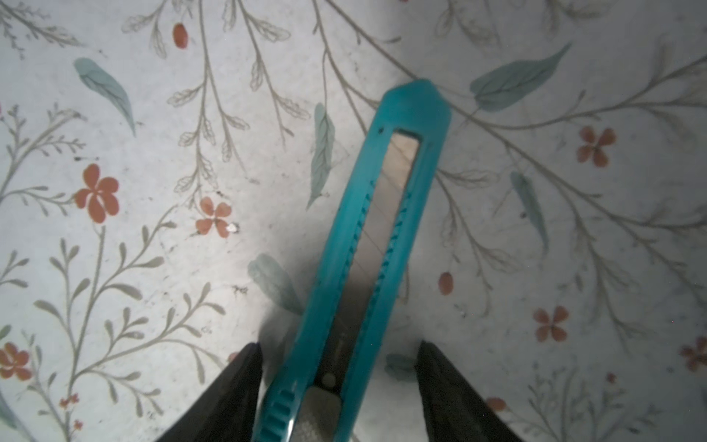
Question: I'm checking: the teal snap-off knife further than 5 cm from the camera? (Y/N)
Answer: Y

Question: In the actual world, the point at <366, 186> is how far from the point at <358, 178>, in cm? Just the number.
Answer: 0.4

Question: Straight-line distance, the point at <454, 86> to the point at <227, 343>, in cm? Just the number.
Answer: 12.5

